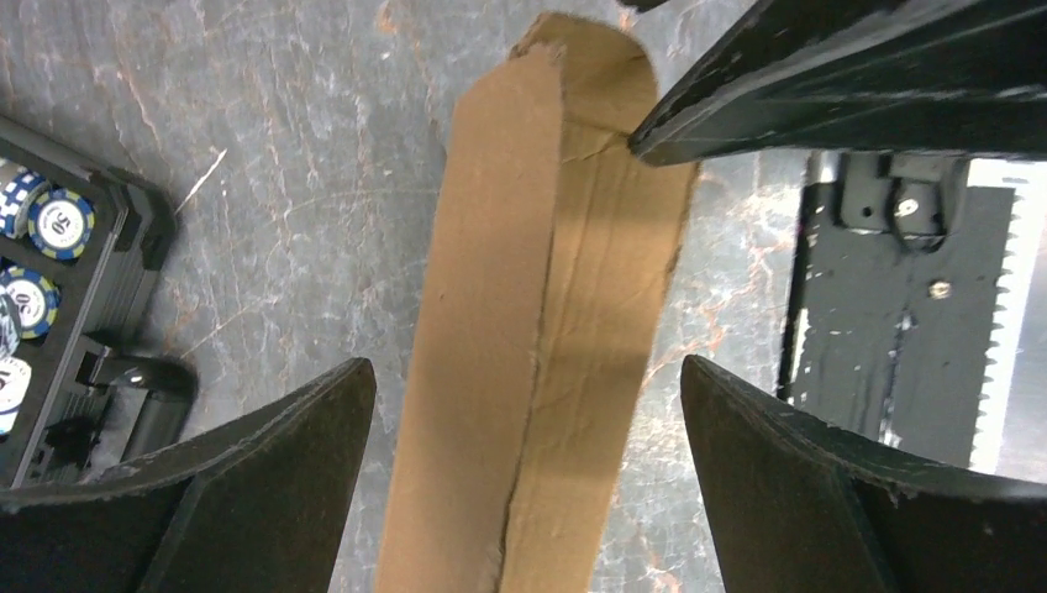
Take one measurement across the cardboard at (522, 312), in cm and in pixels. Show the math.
Actual span ≈ 6.6 cm
Edge pixels: (424, 295), (653, 336)
Apparent span = √((653 − 424)² + (336 − 295)²) = 233 px
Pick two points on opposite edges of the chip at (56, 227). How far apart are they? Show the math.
Actual span ≈ 4.0 cm
Edge pixels: (44, 252), (74, 192)
Apparent span = √((74 − 44)² + (252 − 192)²) = 67 px
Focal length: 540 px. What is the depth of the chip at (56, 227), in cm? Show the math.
Depth = focal length × actual span / apparent span = 540 × 4.0 / 67 = 32.2 cm
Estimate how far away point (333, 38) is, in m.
0.336
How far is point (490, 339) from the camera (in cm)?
12.9
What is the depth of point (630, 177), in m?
0.132
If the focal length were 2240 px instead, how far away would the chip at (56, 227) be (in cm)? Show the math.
Depth = focal length × actual span / apparent span = 2240 × 4.0 / 67 = 133.7 cm
